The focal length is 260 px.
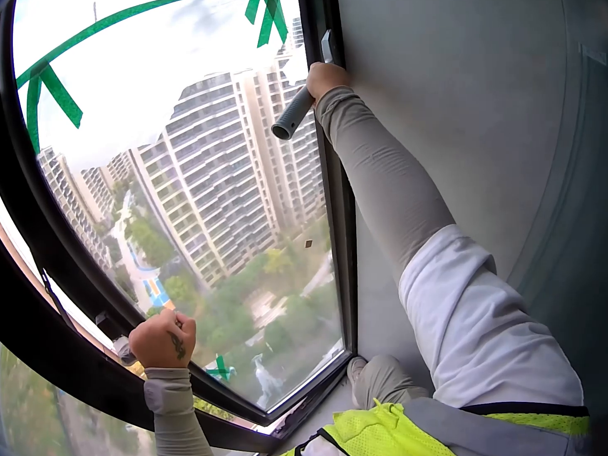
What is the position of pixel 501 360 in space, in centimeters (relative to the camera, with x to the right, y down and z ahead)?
(12.8, 8.6, 11.4)

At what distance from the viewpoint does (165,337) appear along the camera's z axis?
280mm

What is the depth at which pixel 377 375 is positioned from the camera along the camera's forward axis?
61.0cm

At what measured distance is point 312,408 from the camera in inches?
36.71

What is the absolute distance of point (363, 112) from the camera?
26.7 cm

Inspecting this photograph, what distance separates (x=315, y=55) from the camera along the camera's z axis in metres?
0.366

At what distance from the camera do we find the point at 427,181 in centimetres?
22.8

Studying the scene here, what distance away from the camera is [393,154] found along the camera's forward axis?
0.794 ft

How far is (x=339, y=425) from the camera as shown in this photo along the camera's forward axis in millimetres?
217

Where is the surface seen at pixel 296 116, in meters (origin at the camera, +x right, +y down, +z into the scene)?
(-0.012, -0.141, 0.305)

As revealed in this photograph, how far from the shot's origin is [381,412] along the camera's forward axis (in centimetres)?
21.4
